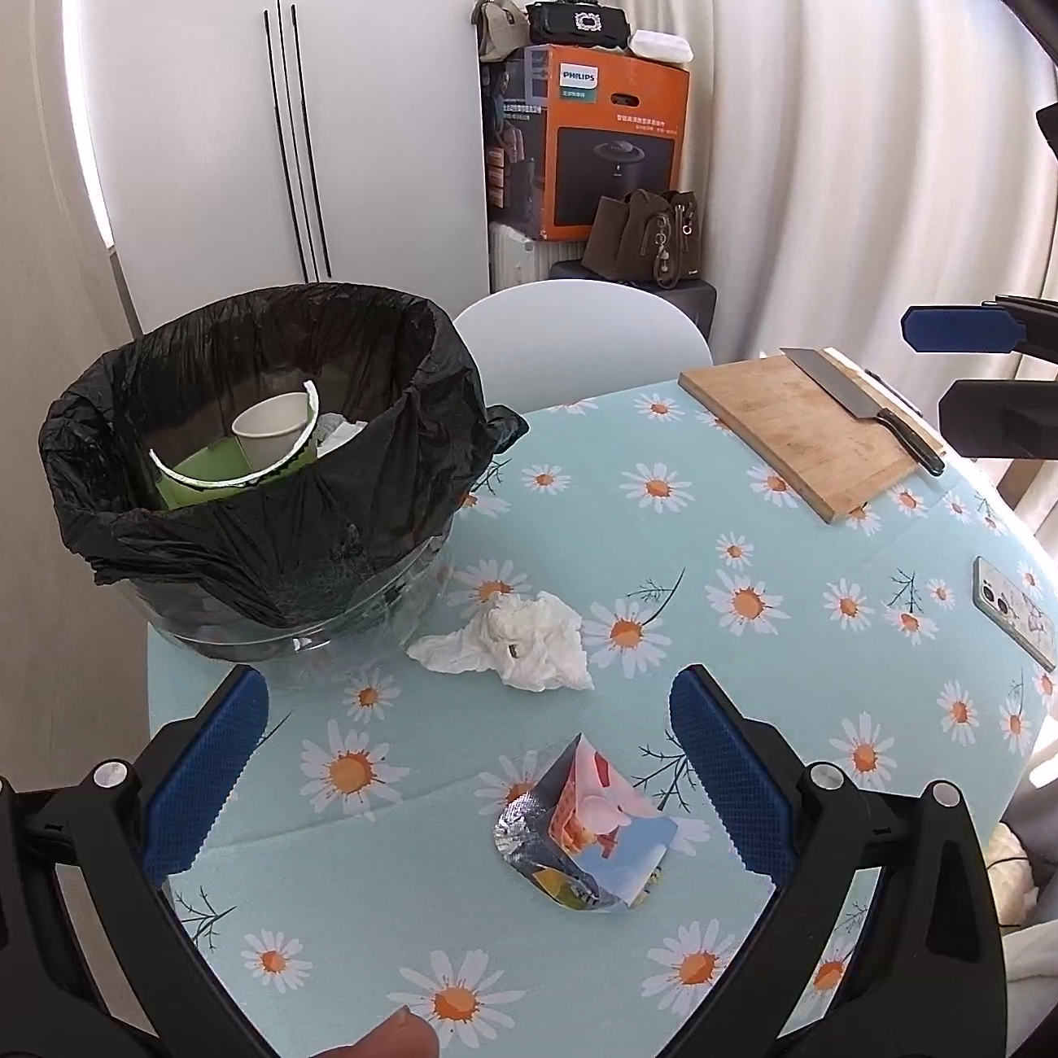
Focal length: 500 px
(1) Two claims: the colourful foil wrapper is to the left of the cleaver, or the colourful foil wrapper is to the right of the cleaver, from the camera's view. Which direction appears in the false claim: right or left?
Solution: right
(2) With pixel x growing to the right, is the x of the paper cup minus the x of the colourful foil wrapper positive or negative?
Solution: negative
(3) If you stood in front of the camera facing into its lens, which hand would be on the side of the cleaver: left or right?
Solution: left
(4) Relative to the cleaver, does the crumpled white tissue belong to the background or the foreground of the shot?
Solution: the foreground
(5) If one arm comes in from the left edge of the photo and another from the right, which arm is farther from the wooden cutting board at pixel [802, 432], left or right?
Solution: left
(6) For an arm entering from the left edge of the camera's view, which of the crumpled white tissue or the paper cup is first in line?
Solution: the paper cup
